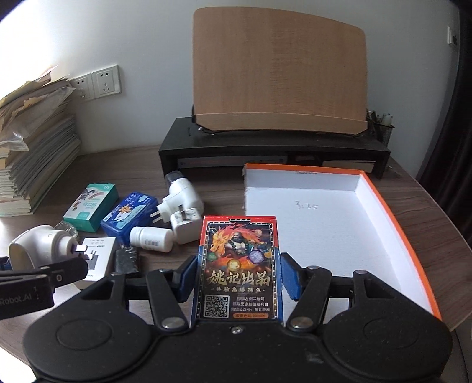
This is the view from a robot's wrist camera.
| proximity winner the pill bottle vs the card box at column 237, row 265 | The card box. |
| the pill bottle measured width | 1.2 inches. |
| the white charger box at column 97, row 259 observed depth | 9.6 inches. |
